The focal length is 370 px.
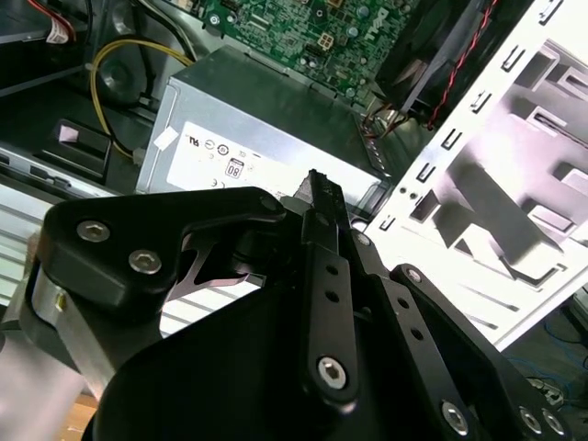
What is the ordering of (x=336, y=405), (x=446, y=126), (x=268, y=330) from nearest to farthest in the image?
1. (x=336, y=405)
2. (x=268, y=330)
3. (x=446, y=126)

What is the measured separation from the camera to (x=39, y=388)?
15.07 inches

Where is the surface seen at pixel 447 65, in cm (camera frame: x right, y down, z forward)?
(7.8, -7.6, 18.2)

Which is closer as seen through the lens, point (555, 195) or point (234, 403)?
point (234, 403)

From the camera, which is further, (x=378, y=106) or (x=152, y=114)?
(x=152, y=114)

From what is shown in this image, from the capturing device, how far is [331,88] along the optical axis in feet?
1.08

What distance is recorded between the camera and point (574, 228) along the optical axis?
15.77 inches

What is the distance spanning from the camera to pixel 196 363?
65 mm

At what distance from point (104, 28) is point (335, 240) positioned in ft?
1.04

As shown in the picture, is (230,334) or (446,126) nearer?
(230,334)

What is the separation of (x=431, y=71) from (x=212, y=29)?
0.21 m

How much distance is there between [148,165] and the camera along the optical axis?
219mm

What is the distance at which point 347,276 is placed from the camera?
9.7 cm

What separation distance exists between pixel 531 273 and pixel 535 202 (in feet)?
0.51

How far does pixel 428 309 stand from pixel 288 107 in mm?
182

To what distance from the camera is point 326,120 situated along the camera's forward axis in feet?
0.88

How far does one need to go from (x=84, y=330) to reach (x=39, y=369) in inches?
16.44

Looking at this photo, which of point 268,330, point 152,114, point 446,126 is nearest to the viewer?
point 268,330

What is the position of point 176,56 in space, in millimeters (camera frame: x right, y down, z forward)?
(-99, -138, 309)

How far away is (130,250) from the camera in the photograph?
0.07 metres

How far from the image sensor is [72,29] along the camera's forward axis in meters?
0.27

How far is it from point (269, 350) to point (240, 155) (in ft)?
0.51

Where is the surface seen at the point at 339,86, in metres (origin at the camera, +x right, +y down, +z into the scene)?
(0.042, -0.117, 0.326)
